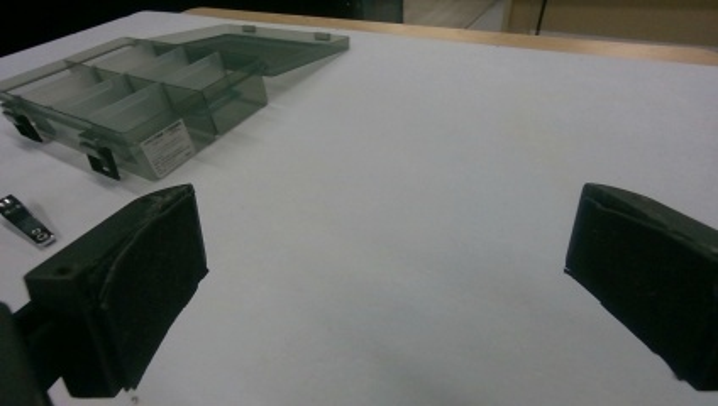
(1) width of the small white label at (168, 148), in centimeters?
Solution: 3.2 cm.
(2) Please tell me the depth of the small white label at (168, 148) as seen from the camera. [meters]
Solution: 0.257 m.
